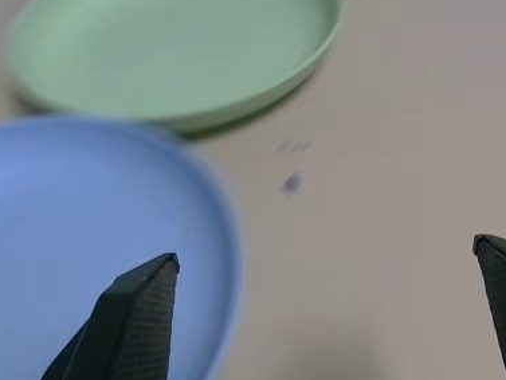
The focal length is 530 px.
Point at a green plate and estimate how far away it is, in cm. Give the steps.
Location: (184, 36)
Edges: (9, 52), (340, 22)
Size in the image = sqrt((340 - 9)**2 + (52 - 22)**2) = 332 px
Actual size ~ 18.7 cm
Depth = focal length * actual size / size in the image = 530 * 18.7 / 332 = 29.9 cm
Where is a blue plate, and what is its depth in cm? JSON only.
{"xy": [0, 230], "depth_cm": 24.5}
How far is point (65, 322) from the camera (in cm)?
21.6
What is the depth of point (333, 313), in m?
0.219
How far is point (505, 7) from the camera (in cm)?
35.0
